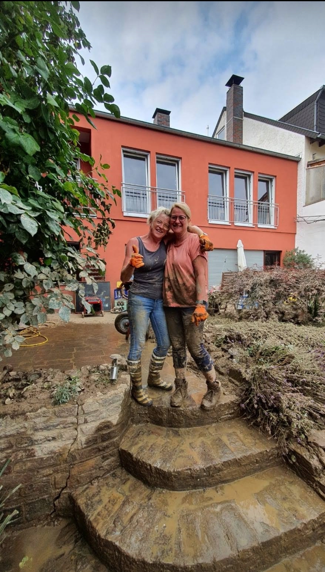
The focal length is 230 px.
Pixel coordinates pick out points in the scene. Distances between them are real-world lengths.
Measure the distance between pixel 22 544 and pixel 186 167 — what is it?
9.25 m

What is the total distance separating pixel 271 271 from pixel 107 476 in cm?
423

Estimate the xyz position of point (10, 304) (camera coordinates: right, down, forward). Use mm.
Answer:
(-808, 101, 1218)

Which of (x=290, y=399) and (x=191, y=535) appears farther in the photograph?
(x=290, y=399)

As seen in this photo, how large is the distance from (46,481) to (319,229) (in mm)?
11568

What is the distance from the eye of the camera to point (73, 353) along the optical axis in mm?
3012

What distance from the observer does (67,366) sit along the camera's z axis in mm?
2562

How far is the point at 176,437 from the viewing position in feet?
5.68

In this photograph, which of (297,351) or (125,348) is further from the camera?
(125,348)

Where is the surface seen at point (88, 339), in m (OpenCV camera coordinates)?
(-1.21, 0.87, 3.76)

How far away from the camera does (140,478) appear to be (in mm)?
1539

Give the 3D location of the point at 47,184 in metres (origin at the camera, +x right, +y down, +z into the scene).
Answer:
(-0.77, -0.68, 1.53)

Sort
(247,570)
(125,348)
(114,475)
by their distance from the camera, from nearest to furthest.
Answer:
(247,570) < (114,475) < (125,348)

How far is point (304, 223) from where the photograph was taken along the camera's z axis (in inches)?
394

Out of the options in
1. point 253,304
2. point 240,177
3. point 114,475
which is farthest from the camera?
point 240,177

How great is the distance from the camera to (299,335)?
299 centimetres

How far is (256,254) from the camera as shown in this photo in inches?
379

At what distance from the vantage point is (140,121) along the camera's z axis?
7426 mm

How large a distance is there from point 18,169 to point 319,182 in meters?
11.8

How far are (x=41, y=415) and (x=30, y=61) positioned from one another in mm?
2167

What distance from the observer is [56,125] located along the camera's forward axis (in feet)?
4.48

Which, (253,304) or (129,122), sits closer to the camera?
(253,304)

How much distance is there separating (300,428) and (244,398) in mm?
424
